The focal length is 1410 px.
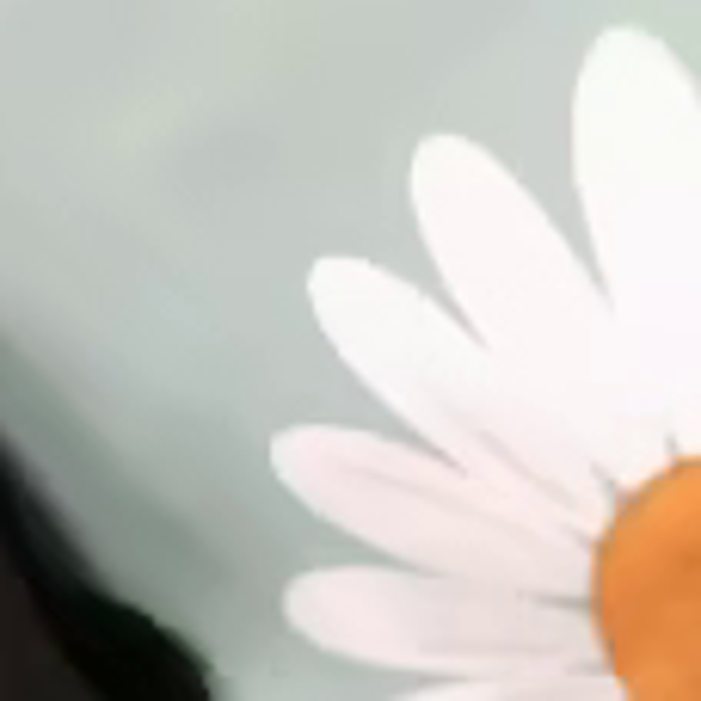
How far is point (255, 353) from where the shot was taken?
17.5 centimetres

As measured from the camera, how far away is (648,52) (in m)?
0.14

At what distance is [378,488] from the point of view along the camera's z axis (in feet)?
0.57

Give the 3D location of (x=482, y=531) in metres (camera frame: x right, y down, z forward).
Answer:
(0.016, 0.022, 0.168)

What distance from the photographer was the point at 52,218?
0.19 meters

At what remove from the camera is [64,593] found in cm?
20.7

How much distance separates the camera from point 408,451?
6.68 inches

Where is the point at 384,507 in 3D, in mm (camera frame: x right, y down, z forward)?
(4, 19, 174)

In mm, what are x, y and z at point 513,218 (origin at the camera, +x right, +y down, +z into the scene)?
(17, -14, 156)

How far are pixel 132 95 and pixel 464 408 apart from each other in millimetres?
56

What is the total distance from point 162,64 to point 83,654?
3.33 inches

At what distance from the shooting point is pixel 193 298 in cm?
17.8

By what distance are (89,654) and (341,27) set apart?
0.10 m

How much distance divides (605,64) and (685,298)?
0.080ft

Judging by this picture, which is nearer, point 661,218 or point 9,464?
point 661,218

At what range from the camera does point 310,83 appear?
16.3 centimetres

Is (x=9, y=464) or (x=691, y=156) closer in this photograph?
(x=691, y=156)

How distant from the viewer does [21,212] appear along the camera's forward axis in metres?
0.19

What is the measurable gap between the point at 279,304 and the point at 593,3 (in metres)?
0.05
